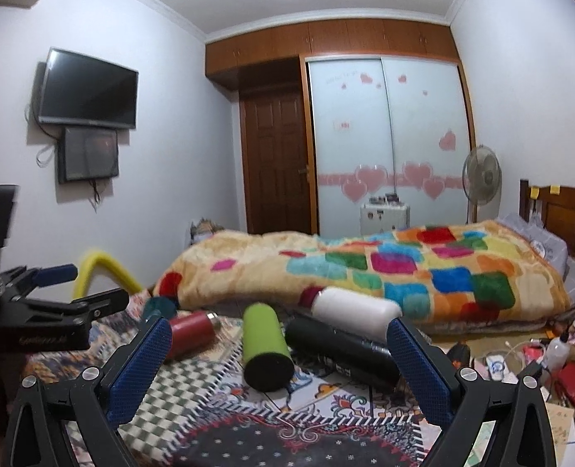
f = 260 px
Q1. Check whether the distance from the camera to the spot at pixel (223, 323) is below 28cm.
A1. nope

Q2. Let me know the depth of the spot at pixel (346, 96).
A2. approximately 200.9cm

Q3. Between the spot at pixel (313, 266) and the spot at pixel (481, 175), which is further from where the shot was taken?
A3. the spot at pixel (481, 175)

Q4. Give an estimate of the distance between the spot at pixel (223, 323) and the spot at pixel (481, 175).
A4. approximately 182.7cm

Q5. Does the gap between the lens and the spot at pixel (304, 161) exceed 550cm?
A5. nope

